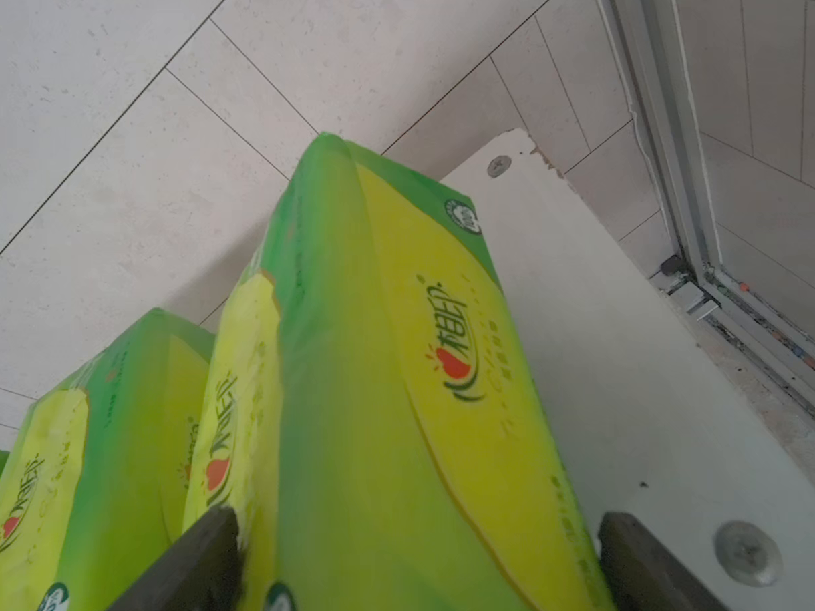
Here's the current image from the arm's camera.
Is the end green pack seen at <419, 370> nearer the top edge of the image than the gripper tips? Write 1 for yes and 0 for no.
1

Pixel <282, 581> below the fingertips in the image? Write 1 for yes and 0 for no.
1

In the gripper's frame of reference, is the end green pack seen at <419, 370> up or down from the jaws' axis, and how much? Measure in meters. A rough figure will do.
0.03 up

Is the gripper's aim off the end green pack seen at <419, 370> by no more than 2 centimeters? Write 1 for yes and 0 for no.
0

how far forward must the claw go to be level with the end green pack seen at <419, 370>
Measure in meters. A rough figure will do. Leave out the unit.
0.01

